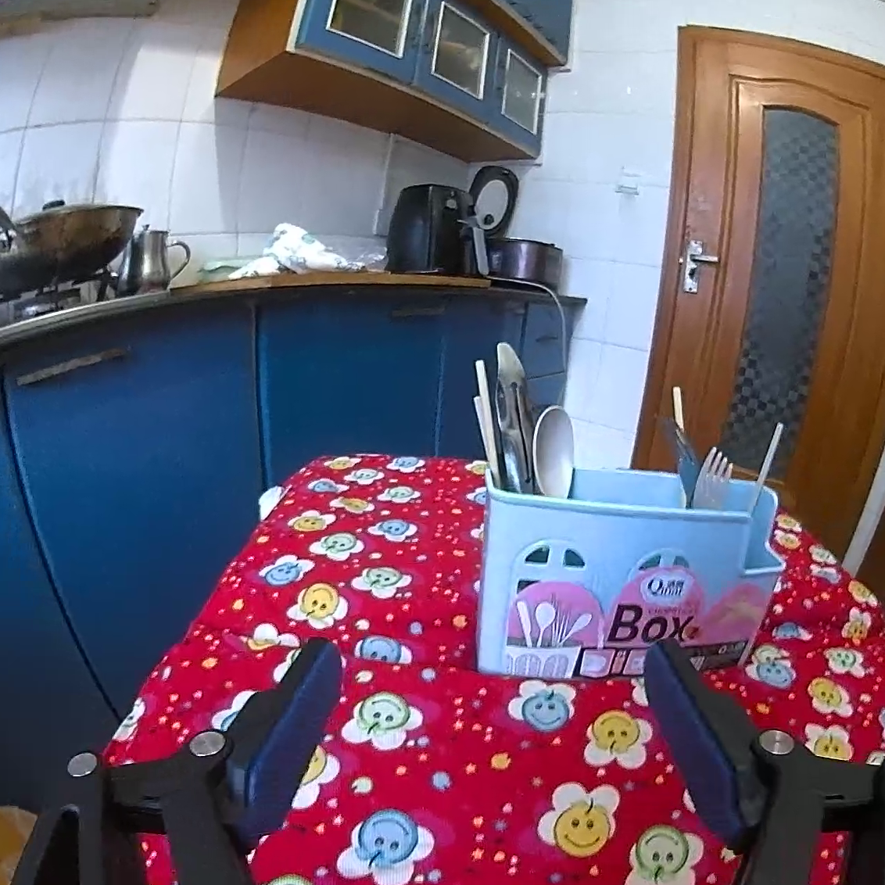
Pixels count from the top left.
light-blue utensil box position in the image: column 626, row 575
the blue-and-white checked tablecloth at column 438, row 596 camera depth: not found
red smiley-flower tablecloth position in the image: column 478, row 825
